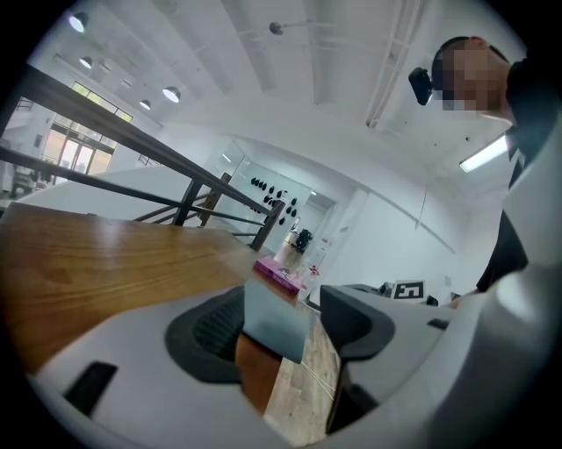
What depth does the camera see the point at column 225, row 169 at, in m?
roughly 4.01 meters
What depth does the camera see the point at column 212, row 170 at, in m?
roughly 3.10 meters
What depth does the camera see the point at column 265, row 108 at, in m?
roughly 2.44 meters
What depth does the camera see the point at column 247, row 221 at, in m?
roughly 1.50 meters
What depth does the camera see the point at column 399, row 214 at, in m?
roughly 1.78 meters
What depth does the camera see the point at column 198, row 208 at, in m?
roughly 0.77 meters
From the camera, how far is the point at column 333, row 106, in m?
roughly 2.14 meters
